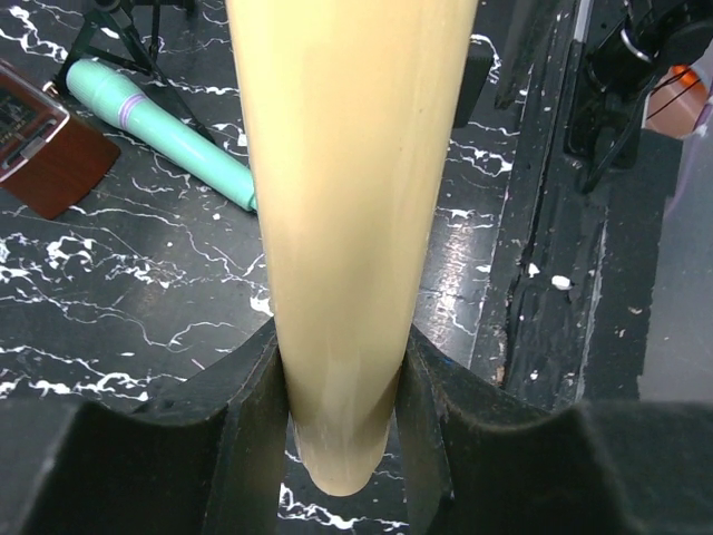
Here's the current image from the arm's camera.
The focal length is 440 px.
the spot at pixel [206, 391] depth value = 8.0 cm
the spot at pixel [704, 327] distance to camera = 40.0 cm
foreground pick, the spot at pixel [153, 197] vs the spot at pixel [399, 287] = the spot at pixel [399, 287]
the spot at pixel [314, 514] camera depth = 35.7 cm
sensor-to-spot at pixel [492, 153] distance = 42.6 cm
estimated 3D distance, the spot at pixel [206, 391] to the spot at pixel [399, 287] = 4.1 cm
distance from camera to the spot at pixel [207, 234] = 39.9 cm
